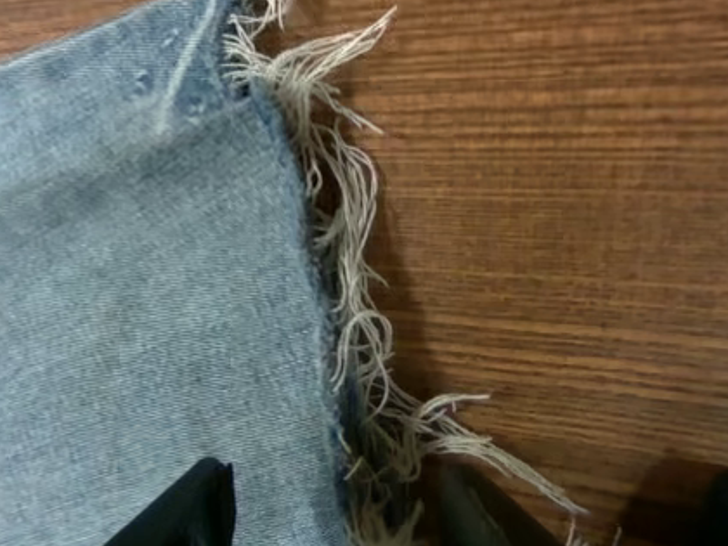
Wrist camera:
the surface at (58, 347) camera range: 14 cm
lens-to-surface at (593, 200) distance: 11 cm
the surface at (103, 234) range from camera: 14 cm
